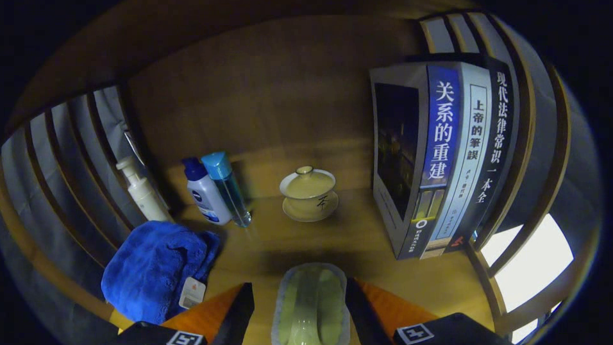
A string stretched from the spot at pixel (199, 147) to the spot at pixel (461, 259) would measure 19.2 inches.
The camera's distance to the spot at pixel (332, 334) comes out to 5.0 inches.
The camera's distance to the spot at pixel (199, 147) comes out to 14.5 inches.
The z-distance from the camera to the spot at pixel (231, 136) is 14.0 inches.
